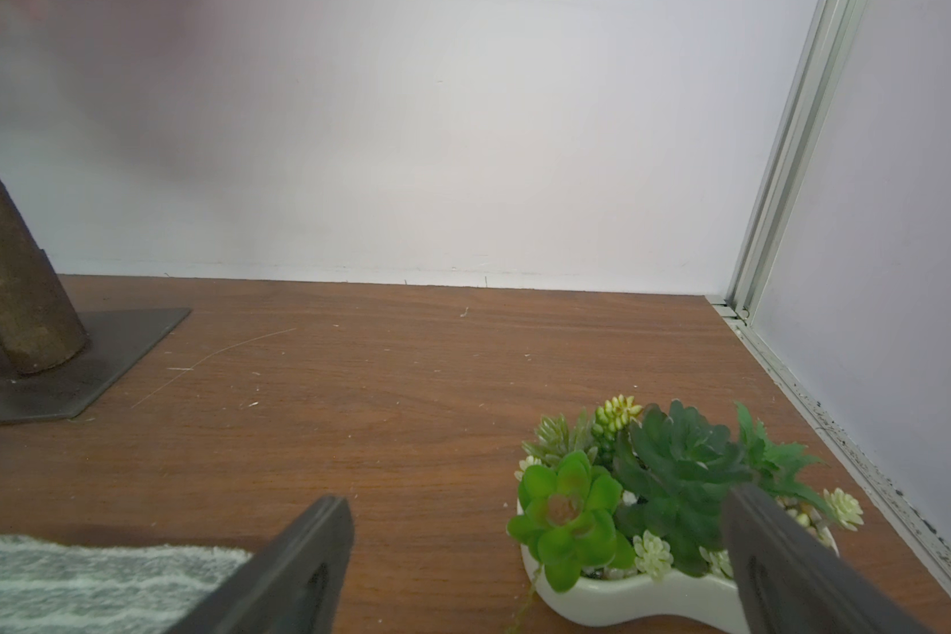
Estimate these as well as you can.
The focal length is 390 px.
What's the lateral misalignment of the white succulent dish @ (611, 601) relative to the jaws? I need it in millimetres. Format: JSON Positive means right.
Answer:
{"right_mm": 41}
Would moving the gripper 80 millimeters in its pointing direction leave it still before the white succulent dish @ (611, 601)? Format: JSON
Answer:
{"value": false}
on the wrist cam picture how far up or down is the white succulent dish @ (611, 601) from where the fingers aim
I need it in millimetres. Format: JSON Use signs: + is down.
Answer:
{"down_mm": 101}
